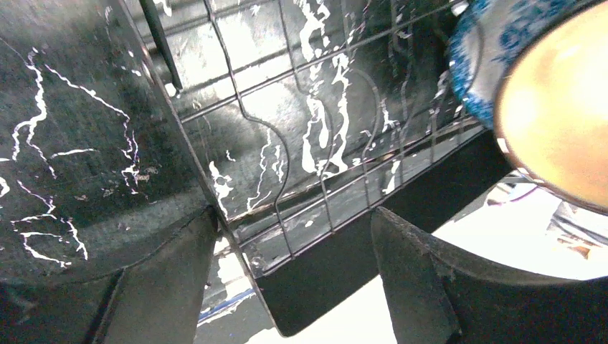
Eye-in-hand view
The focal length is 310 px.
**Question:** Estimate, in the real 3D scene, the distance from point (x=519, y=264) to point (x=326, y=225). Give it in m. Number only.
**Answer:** 0.597

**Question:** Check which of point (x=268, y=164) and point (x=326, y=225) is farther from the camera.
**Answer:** point (x=326, y=225)

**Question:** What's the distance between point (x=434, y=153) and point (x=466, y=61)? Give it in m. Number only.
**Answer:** 0.092

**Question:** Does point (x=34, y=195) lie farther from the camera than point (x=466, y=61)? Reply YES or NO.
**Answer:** NO.

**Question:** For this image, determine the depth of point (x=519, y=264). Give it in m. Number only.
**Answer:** 0.641

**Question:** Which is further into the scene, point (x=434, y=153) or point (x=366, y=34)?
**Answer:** point (x=434, y=153)

